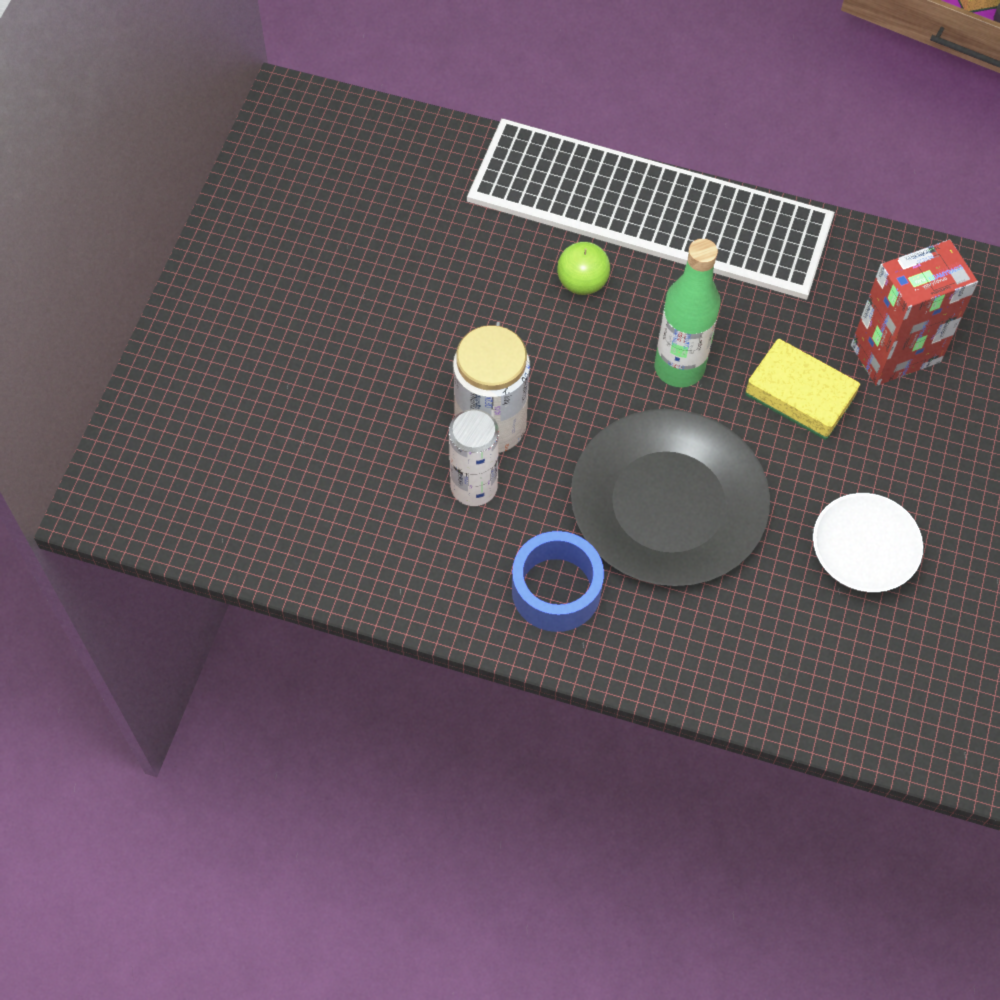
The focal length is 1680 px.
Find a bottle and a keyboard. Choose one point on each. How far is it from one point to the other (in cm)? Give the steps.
Bottle: at (689, 319), depth ~ 184.6 cm
Keyboard: at (651, 207), depth ~ 206.8 cm
Gap in the image plane ~ 16.3 cm
Depth gap = 206.8 - 184.6 = 22.2 cm
Straight-line distance = sqrt(gap in the image plane**2 + depth gap**2) = sqrt(16.3**2 + 22.2**2) = 27.5 cm
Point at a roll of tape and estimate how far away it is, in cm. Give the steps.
Position in the image: (561, 551)
Edges: (550, 630), (563, 532)
Size in the image = sqrt((563 - 550)**2 + (630 - 532)**2) = 99 px
Real size ~ 10.6 cm
Depth = focal length * real size / size in the image = 1680 * 10.6 / 99 = 179.9 cm
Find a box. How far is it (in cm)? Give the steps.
Position in the image: (913, 312)
Edges: (877, 385), (944, 241)
Size in the image = sqrt((944 - 877)**2 + (385 - 241)**2) = 159 px
Real size ~ 19.1 cm
Depth = focal length * real size / size in the image = 1680 * 19.1 / 159 = 201.8 cm
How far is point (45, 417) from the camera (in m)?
1.81
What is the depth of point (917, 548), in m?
1.85
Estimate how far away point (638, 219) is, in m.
2.06
